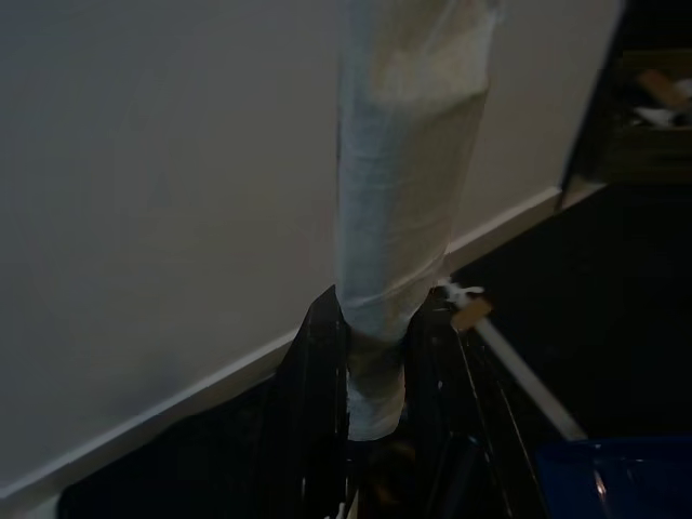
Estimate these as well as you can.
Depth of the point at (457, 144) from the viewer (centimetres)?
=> ~6.3 cm
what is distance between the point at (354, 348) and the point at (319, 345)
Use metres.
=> ~0.015 m
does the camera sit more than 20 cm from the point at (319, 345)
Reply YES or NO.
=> NO
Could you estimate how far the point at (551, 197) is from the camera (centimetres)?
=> ~97.8 cm
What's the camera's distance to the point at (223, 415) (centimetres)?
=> ~85.8 cm
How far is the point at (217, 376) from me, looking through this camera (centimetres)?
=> ~83.5 cm
